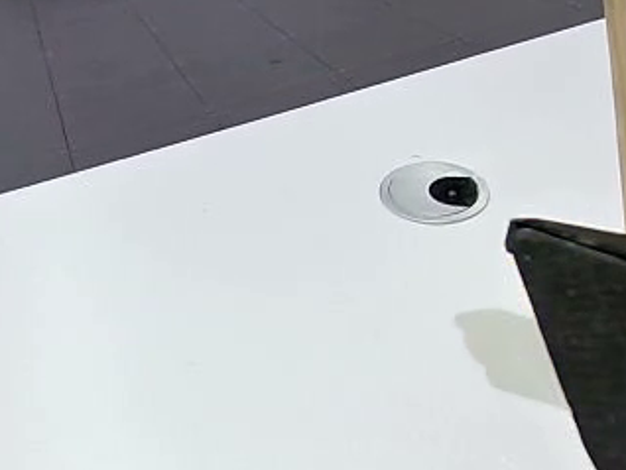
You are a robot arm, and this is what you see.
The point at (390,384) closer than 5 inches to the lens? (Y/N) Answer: N
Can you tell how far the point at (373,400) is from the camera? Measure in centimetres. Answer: 25.5 centimetres
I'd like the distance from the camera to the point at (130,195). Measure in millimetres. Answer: 402 millimetres
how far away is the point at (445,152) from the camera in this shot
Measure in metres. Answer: 0.411 metres
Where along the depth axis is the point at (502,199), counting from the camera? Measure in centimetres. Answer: 36.4 centimetres
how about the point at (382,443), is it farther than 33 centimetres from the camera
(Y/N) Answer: N
